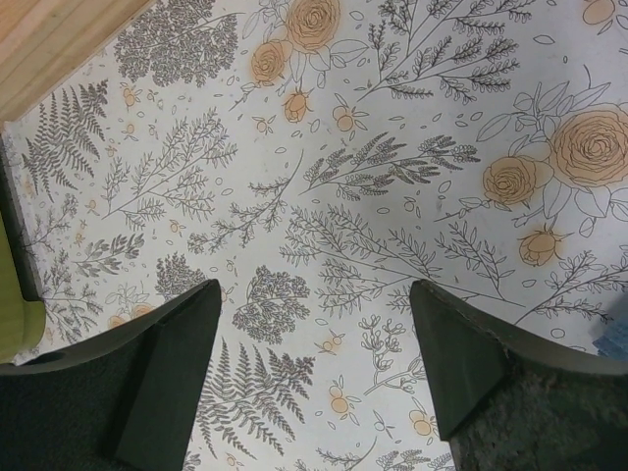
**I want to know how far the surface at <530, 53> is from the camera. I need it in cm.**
I'd estimate 19.8cm.

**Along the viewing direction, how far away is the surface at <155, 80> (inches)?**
It's about 12.3in away.

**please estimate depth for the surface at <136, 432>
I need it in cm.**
The surface at <136, 432> sits about 8.1cm away.

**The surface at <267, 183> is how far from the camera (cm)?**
The depth is 27.7cm.

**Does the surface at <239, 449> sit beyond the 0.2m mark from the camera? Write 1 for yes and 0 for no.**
1

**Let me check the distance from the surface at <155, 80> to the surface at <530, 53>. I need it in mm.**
Around 272mm.

